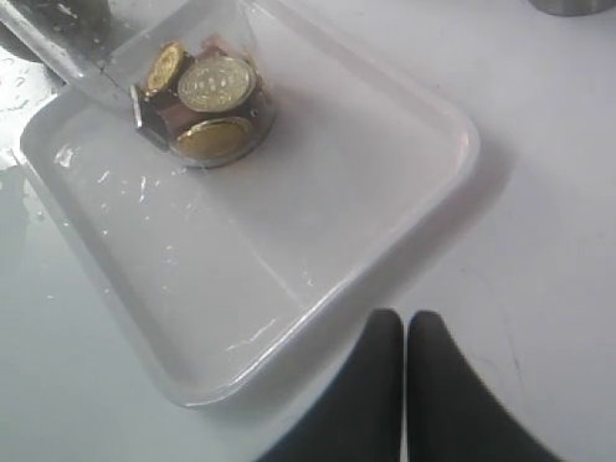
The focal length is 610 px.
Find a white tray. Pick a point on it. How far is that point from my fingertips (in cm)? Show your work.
Where the fingertips would meet: at (403, 381), depth ≈ 12.0 cm
White tray: at (225, 261), depth ≈ 29.6 cm
Ahead = object depth − fingertip depth = 29.6 − 12.0 = 17.6 cm
Right of the fingertips ≈ -8.4 cm
Down from the fingertips ≈ -0.9 cm
Straight-line distance = √(ahead² + right² + down²) = √(17.6² + (-8.4)² + (-0.9)²) = 19.5 cm
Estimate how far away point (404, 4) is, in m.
0.364
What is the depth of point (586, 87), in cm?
29.8
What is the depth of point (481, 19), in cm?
34.0
